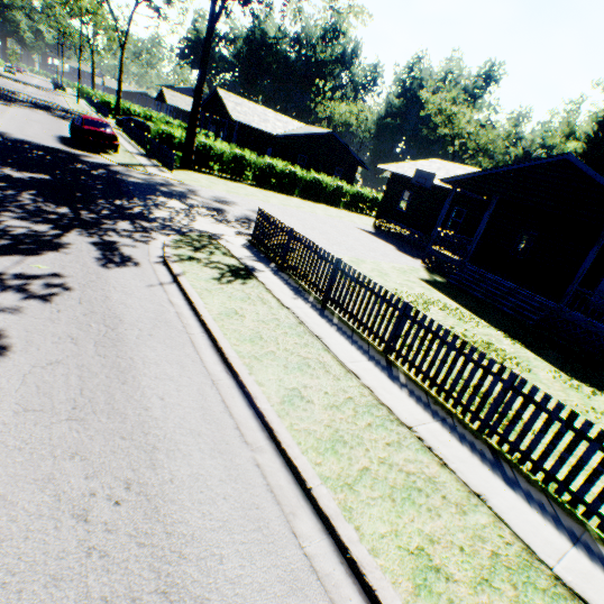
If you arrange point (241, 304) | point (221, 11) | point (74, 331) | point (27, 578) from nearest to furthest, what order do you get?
point (27, 578), point (74, 331), point (241, 304), point (221, 11)

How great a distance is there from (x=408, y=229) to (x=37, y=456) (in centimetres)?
2733

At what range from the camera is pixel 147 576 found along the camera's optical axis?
2839 millimetres

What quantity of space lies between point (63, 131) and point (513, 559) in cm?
3138

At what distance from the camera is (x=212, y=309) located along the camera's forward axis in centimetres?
722

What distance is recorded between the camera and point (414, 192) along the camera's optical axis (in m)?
27.1

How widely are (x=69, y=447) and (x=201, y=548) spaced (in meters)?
1.71

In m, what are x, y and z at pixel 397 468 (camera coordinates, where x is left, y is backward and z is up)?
(-1.25, -4.50, -2.16)

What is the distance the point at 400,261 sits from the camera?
19050 mm

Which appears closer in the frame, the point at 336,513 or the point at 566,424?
the point at 336,513

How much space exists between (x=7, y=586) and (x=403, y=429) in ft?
14.8

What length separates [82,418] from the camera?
409 cm

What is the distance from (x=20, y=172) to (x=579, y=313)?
2119 centimetres

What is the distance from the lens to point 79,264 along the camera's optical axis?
25.0 ft

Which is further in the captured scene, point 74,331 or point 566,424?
point 74,331

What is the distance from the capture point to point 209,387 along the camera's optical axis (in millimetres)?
5168

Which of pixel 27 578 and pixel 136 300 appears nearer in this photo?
pixel 27 578

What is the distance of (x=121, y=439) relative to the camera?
3.97m

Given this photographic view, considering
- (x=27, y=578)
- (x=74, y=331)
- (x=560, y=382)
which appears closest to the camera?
(x=27, y=578)

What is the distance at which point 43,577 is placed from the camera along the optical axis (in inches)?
105

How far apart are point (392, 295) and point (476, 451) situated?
3457 mm

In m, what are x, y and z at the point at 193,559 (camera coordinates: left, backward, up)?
(0.91, -3.03, -2.19)

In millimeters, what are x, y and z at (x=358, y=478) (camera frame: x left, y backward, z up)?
(-685, -4176, -2114)
